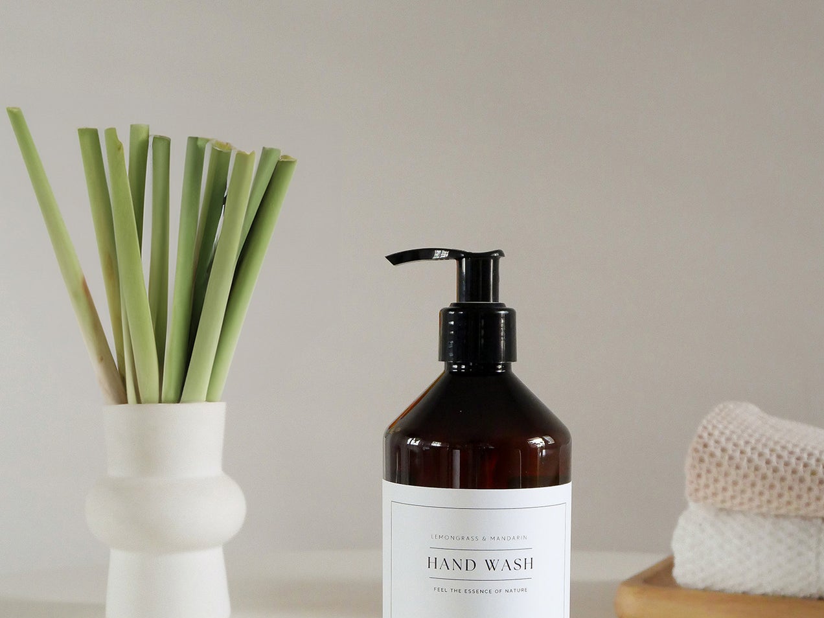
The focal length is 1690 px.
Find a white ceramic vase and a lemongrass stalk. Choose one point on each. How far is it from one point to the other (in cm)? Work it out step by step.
White ceramic vase: at (165, 515), depth ~ 81.3 cm
Lemongrass stalk: at (68, 265), depth ~ 83.7 cm
Offset across the image ~ 13.4 cm
Depth offset = 83.7 - 81.3 = 2.4 cm
Straight-line distance = sqrt(offset across the image**2 + depth offset**2) = sqrt(13.4**2 + 2.4**2) = 13.6 cm
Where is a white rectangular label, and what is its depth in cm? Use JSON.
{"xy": [475, 590], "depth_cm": 61.5}
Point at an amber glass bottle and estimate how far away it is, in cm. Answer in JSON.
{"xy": [477, 538], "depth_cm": 61.4}
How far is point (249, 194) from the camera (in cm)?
81.8
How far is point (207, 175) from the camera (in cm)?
82.4
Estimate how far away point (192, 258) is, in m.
0.826
